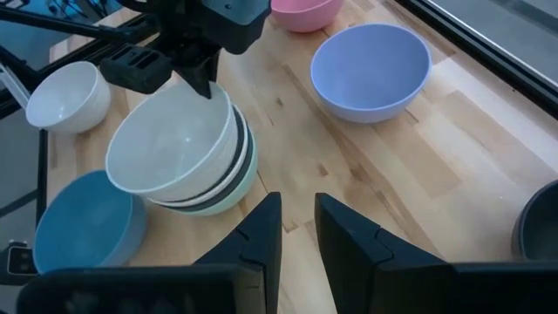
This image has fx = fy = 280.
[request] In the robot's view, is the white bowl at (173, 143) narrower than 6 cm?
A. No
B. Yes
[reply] A.
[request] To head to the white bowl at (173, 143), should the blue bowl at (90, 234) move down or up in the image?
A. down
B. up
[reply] B.
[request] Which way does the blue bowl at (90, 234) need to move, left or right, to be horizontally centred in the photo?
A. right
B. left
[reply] A.
